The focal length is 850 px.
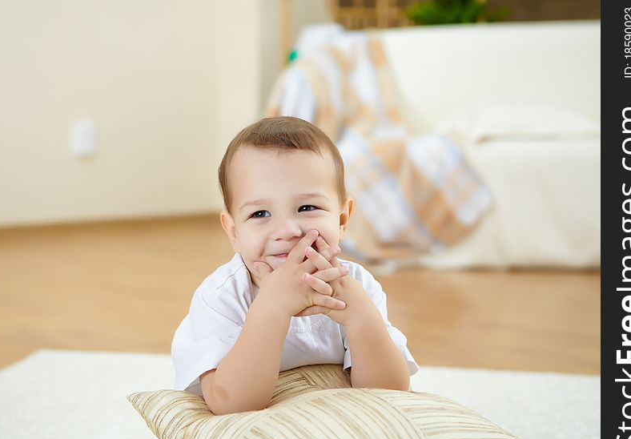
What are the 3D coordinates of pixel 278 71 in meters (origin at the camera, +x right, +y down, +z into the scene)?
(-0.19, -0.77, 4.42)

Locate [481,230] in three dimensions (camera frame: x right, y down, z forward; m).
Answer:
(0.56, 0.04, 2.87)

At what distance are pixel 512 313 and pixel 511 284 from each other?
1.43ft

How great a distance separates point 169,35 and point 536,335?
105 inches

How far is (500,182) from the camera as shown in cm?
288

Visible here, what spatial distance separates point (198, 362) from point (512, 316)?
4.54ft

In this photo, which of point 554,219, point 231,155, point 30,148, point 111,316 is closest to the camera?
point 231,155

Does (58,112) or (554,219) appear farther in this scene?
(58,112)

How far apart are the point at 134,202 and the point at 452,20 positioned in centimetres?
179

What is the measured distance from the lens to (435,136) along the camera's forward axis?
303cm

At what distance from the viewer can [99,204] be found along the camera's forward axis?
12.4 ft

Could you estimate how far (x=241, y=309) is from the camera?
2.88 feet

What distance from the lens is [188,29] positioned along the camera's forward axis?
4.11 m

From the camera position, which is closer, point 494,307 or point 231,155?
point 231,155

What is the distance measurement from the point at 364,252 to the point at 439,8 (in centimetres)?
186

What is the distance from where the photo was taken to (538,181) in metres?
2.86

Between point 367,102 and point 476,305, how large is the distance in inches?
52.9

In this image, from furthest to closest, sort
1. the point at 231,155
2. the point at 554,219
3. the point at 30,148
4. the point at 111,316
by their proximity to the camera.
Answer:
the point at 30,148 → the point at 554,219 → the point at 111,316 → the point at 231,155

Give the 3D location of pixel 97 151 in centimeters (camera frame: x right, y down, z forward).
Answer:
(-96, -30, 375)

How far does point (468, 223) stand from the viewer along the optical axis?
2856mm

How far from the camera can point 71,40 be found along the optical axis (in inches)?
142

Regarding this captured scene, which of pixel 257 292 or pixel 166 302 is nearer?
pixel 257 292

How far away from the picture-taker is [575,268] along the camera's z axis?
2861mm
